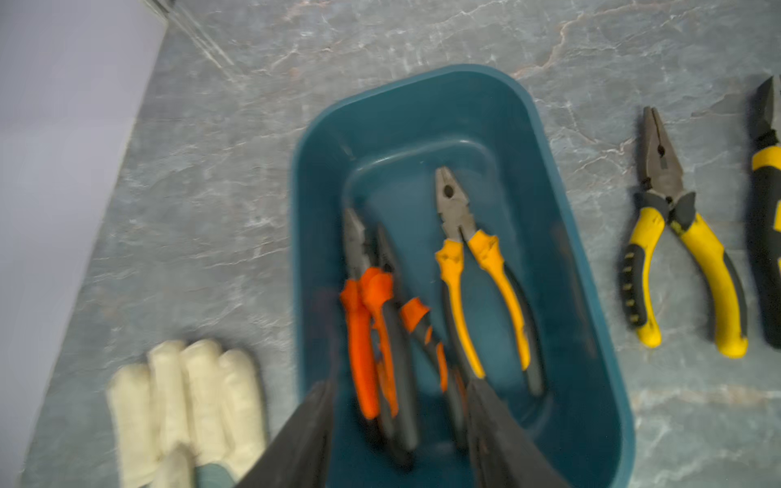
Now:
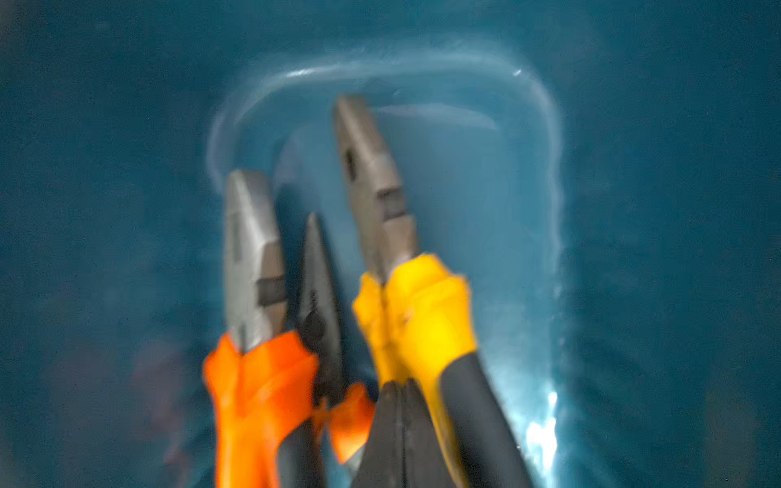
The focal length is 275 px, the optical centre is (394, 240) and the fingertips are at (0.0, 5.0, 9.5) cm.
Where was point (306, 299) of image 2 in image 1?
[381, 258]
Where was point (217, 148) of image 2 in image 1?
[343, 200]
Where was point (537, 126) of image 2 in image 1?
[486, 162]
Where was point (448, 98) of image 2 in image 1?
[448, 159]
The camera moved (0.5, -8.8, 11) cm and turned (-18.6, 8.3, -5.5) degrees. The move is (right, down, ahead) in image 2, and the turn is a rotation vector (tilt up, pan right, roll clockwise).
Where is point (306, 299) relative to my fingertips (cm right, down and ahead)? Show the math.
Match in image 1: (381, 258)
Lens distortion: small
With the camera's turn undone = (381, 258) rotated by (18.6, -8.3, 5.5) degrees = (342, 163)
Shift in y = 163 − 299 = -136 px
Pixels from centre = 163 − 240 = -77 px
Depth = (focal length × move down − pixels from centre × move ahead) ÷ shift = (275 × (-8.8) − (-77) × 11) ÷ (-136) = (-2420 − (-847)) ÷ (-136) = -1573 ÷ (-136) = 11.6 cm
Right of the camera ≈ -3.7 cm
Down from the camera ≈ 2.3 cm
Offset = (right, down, depth) − fingertips = (-3.7, 2.3, 11.6) − (0.0, 5.0, 9.5) = (-3.7, -2.7, 2.1) cm
Between the fingers? no
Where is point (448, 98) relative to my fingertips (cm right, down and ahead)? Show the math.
Match in image 1: (448, 159)
Lens distortion: small, but non-square pixels can throw off triangulation
Depth ≈ 10.6 cm
Right of the camera ≈ 2.1 cm
Down from the camera ≈ -5.1 cm
Offset = (right, down, depth) − fingertips = (2.1, -5.1, 10.6) − (0.0, 5.0, 9.5) = (2.1, -10.1, 1.1) cm
Between the fingers? no
